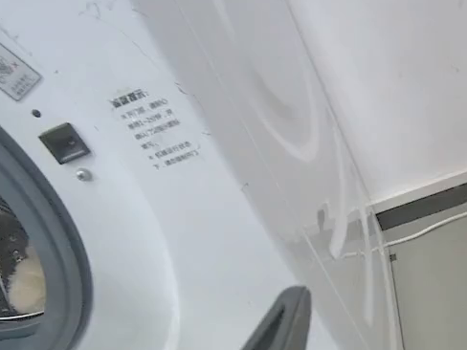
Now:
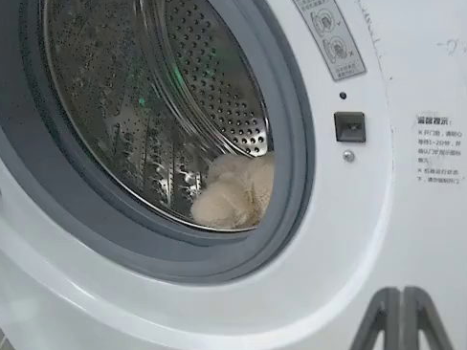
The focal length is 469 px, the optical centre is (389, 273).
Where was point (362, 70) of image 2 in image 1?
[37, 77]
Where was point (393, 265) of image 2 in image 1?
[195, 267]
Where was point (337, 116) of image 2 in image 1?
[44, 138]
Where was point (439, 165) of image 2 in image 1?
[167, 144]
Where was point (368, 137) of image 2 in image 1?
[89, 146]
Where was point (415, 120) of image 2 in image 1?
[111, 105]
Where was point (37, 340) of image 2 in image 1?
out of view
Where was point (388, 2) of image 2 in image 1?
out of view
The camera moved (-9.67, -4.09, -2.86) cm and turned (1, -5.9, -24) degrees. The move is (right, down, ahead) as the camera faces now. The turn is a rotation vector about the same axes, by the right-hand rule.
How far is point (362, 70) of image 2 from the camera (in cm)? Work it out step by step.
Match in image 1: (37, 77)
Lens distortion: too large to triangulate
Depth by eye ≈ 31.5 cm
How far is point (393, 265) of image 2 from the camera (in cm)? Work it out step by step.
Match in image 1: (195, 267)
Lens distortion: small
With the camera's turn undone = (195, 267) rotated by (-1, 5.9, 24) degrees = (265, 209)
Parallax in x = 265 − 393 = -128 px
Pixels from centre = 265 − 389 = -124 px
Depth = (focal length × move right − pixels from centre × move ahead) ÷ parallax = (469 × (-9.67) − (-124) × (-2.86)) ÷ (-128) = (-4535.23 − 354.64) ÷ (-128) = -4889.87 ÷ (-128) = 38.2 cm
